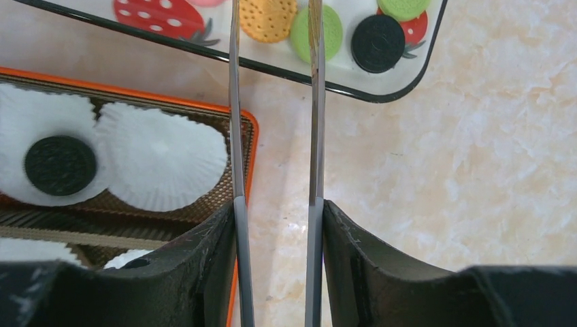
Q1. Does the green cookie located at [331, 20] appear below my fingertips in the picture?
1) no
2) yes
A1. 1) no

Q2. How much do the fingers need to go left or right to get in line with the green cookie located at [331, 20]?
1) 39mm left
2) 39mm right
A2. 2) 39mm right

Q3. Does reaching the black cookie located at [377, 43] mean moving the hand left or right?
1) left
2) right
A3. 2) right

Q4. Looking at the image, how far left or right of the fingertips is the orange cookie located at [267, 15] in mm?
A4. 12mm left

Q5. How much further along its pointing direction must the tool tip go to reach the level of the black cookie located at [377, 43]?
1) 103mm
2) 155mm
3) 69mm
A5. 2) 155mm

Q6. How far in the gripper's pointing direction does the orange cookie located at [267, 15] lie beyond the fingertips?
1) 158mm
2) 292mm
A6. 1) 158mm

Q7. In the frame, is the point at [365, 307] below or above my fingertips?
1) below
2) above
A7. 1) below

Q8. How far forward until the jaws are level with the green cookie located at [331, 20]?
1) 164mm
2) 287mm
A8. 1) 164mm

